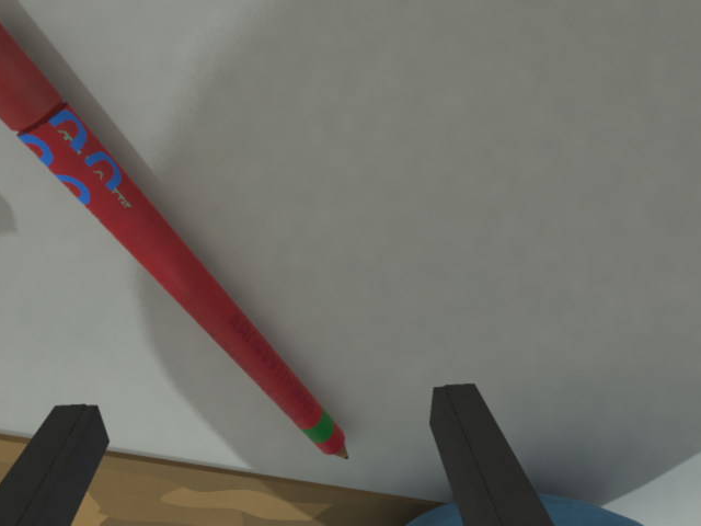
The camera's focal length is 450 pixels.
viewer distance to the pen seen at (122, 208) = 7 cm
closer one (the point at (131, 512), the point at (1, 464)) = the point at (1, 464)
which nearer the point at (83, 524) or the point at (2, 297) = the point at (2, 297)
